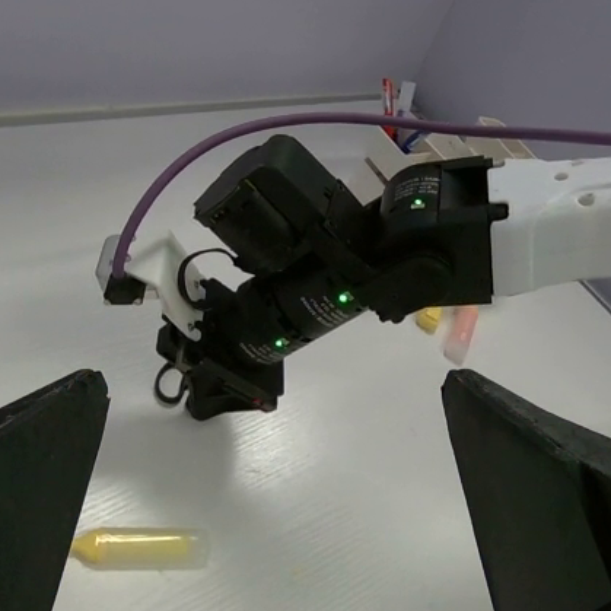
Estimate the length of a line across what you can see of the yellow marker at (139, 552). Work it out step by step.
True size ≈ 2.6 cm
Edges: (139, 528), (139, 567)
Size in pixels = 567 - 528 = 39 px
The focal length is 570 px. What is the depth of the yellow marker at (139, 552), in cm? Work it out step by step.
Depth = focal length * true size / size in pixels = 570 * 2.6 / 39 = 38.0 cm
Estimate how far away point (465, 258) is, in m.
0.30
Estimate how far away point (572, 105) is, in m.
0.80
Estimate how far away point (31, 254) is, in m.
0.53
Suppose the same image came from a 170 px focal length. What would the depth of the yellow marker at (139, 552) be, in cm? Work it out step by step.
Depth = focal length * true size / size in pixels = 170 * 2.6 / 39 = 11.3 cm
